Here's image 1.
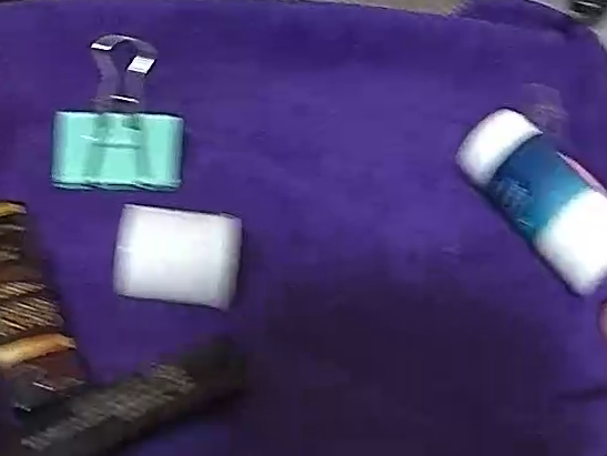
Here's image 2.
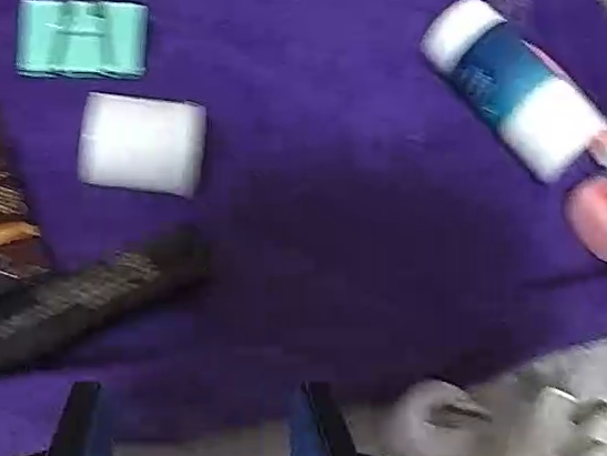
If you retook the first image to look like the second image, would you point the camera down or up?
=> Down
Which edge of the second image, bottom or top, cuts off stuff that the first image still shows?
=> Top
